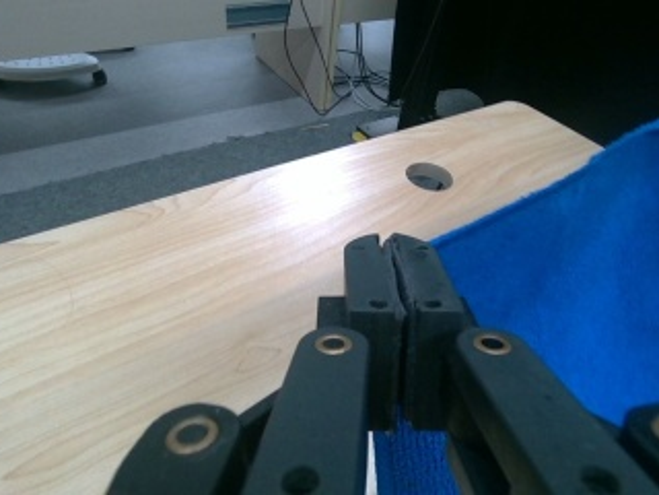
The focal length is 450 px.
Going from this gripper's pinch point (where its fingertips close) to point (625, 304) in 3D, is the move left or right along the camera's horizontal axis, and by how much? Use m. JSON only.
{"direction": "right", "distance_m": 0.168}

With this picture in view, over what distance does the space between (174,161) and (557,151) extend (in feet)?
3.819

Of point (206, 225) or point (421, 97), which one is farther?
point (421, 97)

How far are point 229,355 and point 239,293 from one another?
0.052 metres

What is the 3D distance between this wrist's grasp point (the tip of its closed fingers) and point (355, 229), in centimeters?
27.7

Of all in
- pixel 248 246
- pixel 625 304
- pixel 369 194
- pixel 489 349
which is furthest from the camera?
pixel 369 194

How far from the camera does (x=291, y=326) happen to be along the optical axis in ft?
1.019

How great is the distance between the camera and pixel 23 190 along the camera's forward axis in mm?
1243

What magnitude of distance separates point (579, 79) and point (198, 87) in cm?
133.4

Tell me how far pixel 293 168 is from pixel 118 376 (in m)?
0.250

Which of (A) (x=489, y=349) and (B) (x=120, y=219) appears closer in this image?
(A) (x=489, y=349)

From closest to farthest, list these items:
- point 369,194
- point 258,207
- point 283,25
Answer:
point 258,207, point 369,194, point 283,25

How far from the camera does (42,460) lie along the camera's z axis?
23.6 centimetres

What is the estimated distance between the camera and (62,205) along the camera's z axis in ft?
3.994

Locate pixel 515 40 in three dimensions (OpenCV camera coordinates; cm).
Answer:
(59.1, -65.7, 139.5)

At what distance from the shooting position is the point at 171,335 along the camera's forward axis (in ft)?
0.974

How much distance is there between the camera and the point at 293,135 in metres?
1.579

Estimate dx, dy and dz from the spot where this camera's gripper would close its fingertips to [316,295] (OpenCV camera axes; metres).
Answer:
(-0.022, 0.028, 0.219)

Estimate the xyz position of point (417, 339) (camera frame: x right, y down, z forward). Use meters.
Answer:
(0.015, 0.016, 0.079)

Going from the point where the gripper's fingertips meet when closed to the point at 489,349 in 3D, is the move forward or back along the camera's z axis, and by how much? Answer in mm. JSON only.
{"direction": "back", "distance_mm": 45}

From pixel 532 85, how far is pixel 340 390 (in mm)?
1581

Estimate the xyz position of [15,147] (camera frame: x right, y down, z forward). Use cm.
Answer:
(-95.8, -30.5, 137.7)

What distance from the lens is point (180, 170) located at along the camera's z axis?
4.502ft

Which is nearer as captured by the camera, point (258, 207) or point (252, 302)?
point (252, 302)

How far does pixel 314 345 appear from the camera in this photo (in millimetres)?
71

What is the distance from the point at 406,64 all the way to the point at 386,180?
1202 millimetres

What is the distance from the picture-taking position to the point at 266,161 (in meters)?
1.447
